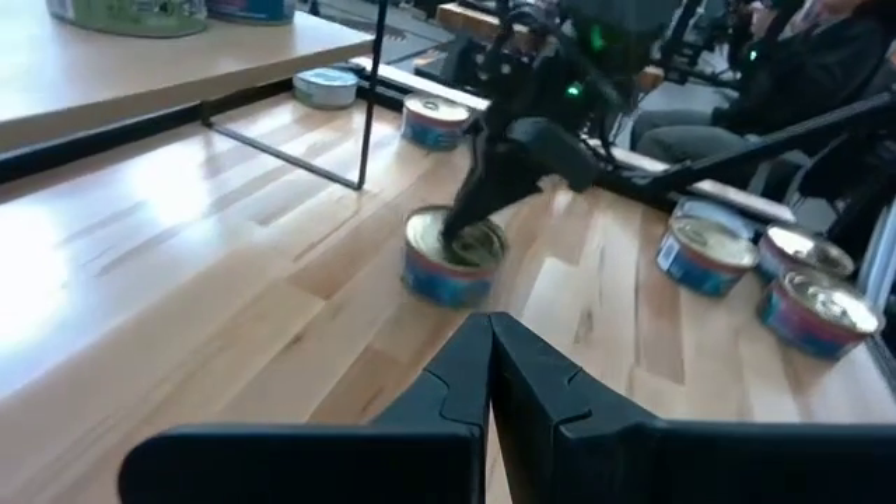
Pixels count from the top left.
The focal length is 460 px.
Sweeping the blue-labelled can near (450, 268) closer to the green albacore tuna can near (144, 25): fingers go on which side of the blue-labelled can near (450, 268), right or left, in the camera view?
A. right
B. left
A. right

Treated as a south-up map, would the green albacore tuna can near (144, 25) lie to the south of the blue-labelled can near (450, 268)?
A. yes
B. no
A. yes

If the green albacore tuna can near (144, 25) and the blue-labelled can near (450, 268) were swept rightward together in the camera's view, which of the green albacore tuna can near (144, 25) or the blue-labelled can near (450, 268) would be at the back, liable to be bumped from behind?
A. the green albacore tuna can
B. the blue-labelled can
A. the green albacore tuna can

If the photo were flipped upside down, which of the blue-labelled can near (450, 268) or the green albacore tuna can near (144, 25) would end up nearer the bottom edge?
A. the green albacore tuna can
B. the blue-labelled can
A. the green albacore tuna can

